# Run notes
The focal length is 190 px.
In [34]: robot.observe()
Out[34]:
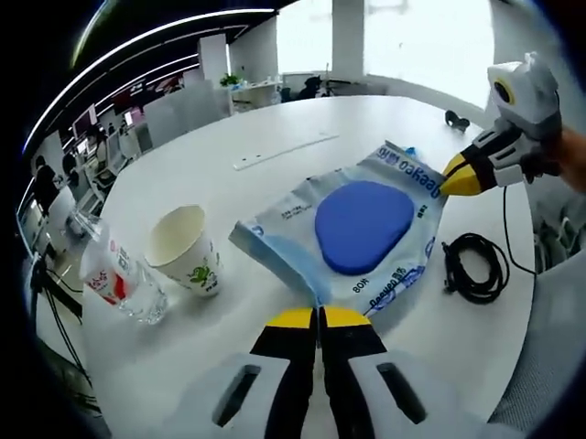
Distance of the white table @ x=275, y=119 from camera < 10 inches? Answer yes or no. no
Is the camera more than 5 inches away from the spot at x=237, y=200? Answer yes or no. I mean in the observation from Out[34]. yes
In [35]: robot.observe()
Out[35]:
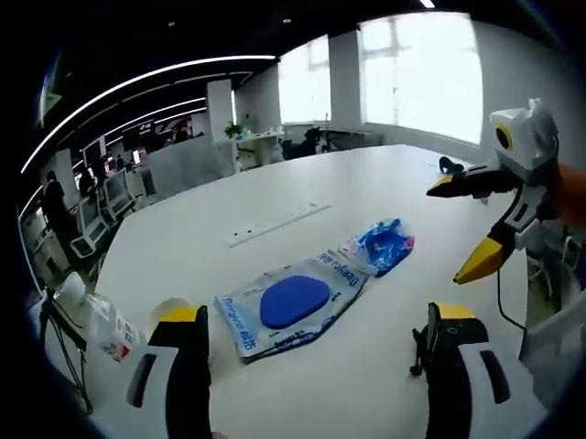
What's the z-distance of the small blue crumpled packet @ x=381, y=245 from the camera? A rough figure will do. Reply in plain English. The distance between the camera and the small blue crumpled packet @ x=381, y=245 comes out to 14 inches.
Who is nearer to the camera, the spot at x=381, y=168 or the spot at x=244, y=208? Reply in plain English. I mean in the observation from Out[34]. Between the spot at x=381, y=168 and the spot at x=244, y=208, the one closer to the camera is the spot at x=381, y=168.
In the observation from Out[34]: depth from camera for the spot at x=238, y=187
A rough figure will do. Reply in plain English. Measured from the camera, the spot at x=238, y=187 is 13 inches away.
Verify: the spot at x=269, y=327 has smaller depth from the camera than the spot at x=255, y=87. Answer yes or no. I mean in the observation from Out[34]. yes
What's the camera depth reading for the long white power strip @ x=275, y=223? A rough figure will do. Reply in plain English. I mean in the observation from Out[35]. The distance from the camera to the long white power strip @ x=275, y=223 is 19 inches.
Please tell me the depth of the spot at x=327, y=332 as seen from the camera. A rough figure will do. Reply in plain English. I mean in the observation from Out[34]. The spot at x=327, y=332 lies at roughly 3 inches from the camera.
